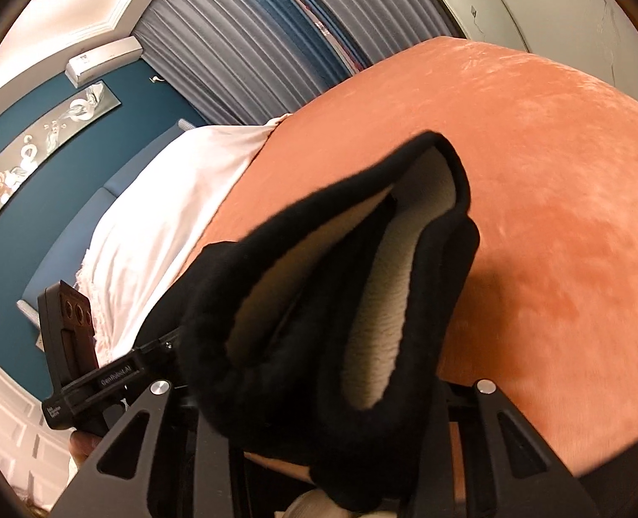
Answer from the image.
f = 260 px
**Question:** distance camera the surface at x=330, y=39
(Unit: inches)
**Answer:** The camera is 58.2 inches from the surface at x=330, y=39.

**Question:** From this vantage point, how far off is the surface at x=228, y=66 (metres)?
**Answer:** The surface at x=228, y=66 sits about 1.785 metres away.

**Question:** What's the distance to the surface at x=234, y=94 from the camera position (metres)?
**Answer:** About 2.019 metres.

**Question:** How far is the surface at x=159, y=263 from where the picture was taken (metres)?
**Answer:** It's roughly 0.798 metres from the lens.

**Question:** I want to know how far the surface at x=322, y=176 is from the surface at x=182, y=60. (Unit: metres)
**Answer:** ~2.606 metres

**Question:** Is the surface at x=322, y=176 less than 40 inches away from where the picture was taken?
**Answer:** Yes

